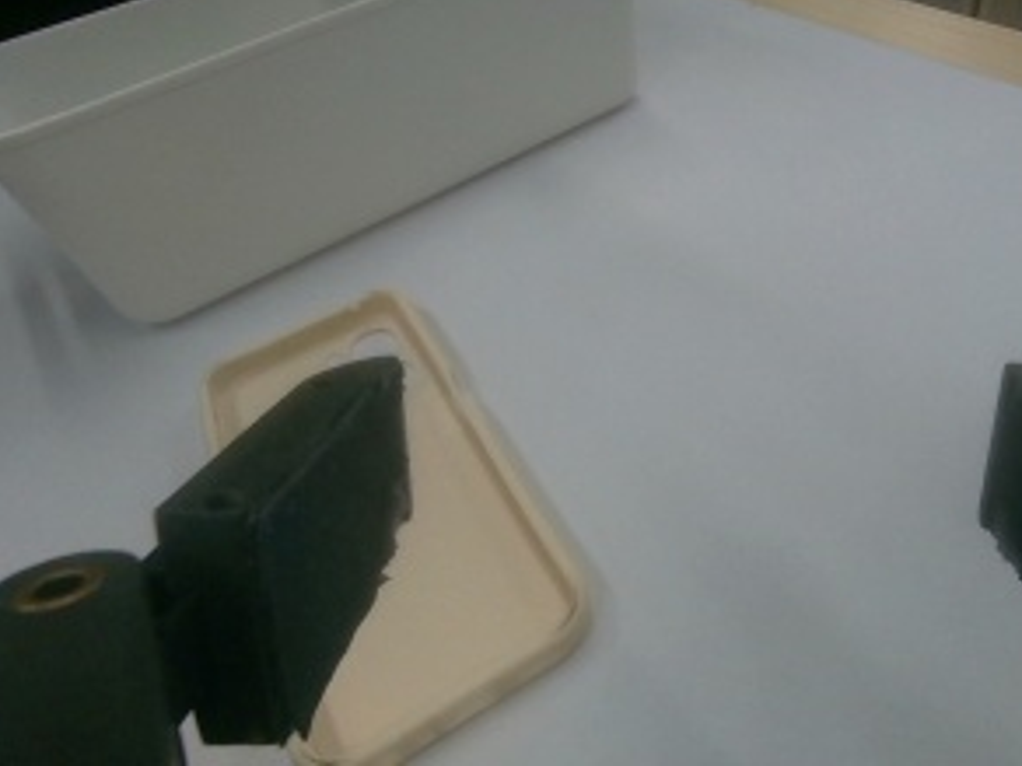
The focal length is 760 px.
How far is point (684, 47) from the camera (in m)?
0.436
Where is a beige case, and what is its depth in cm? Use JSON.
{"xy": [474, 624], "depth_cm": 20.8}
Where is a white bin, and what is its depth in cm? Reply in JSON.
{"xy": [232, 117], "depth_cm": 27.8}
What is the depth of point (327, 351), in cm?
29.2
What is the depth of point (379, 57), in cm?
29.7
